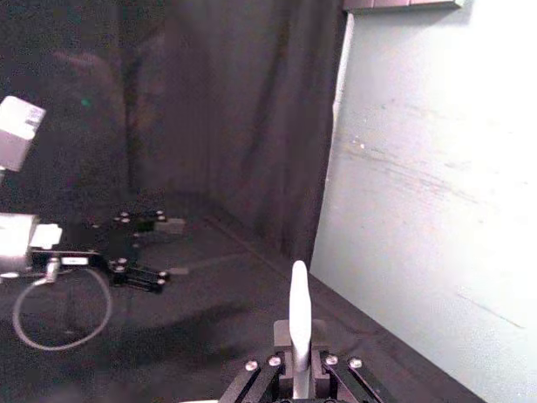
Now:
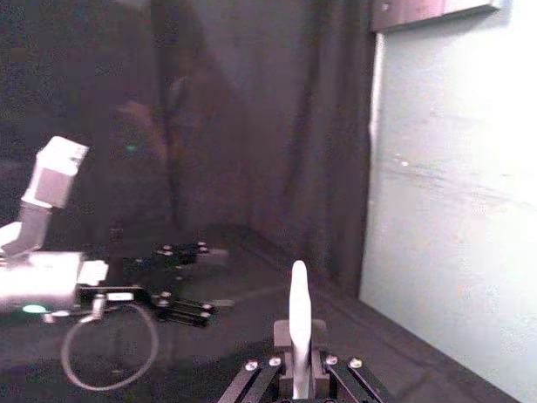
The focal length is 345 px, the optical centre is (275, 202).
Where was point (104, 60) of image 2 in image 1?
[57, 4]
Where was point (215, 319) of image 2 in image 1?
[171, 286]
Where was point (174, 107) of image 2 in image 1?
[135, 66]
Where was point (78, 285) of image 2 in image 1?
[30, 248]
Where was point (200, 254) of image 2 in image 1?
[157, 222]
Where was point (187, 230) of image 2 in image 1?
[143, 195]
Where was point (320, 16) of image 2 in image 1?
out of view
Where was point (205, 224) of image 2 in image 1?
[162, 190]
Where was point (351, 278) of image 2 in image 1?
[303, 251]
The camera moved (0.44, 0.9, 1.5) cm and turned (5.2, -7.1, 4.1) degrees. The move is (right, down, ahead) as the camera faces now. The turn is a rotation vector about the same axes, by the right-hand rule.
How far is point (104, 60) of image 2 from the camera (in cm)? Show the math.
Match in image 1: (57, 4)
Lens distortion: small
Without the rotation = (57, 4) rotated by (-5.2, 7.1, -4.1) degrees = (110, 68)
Shift in y = 68 - 60 = 8 px, too small to triangulate
Depth by eye ~ 67.8 cm
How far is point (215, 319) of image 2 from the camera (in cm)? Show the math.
Match in image 1: (171, 286)
Lens distortion: small
Without the rotation = (171, 286) rotated by (-5.2, 7.1, -4.1) degrees = (221, 323)
Shift in x = 221 - 215 = 6 px, too small to triangulate
Depth by eye ~ 49.4 cm
